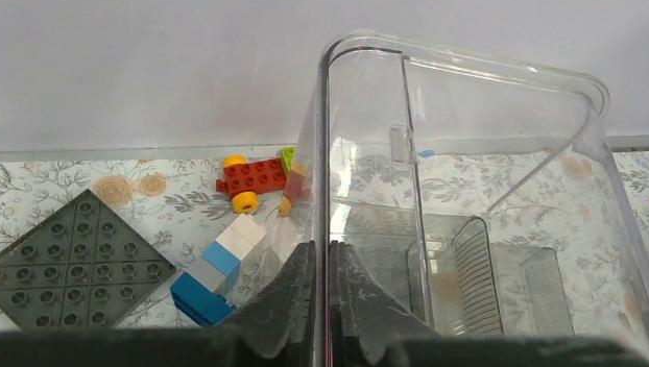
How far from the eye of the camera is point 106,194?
18.90 inches

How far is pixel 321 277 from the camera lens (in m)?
0.12

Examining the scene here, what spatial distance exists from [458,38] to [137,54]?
0.992ft

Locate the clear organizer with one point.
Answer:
[475,59]

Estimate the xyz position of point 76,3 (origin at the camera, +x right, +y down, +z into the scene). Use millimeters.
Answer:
(-188, -136, 346)

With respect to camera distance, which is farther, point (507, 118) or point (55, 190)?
point (55, 190)

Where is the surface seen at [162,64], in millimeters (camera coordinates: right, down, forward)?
(-147, -108, 413)

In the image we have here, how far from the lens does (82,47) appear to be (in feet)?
1.26

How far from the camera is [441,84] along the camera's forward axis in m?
0.23

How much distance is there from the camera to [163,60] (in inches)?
16.15

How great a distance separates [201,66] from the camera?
42.2 centimetres

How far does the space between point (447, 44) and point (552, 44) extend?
0.13m

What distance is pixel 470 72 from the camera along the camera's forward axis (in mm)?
234

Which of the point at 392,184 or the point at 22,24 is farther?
the point at 22,24

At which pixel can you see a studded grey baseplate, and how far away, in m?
[73, 267], 0.428 m

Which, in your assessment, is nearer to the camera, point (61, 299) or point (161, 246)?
point (61, 299)

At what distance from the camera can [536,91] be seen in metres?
0.24

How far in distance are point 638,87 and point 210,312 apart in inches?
23.86

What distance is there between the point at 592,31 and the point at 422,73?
14.11 inches
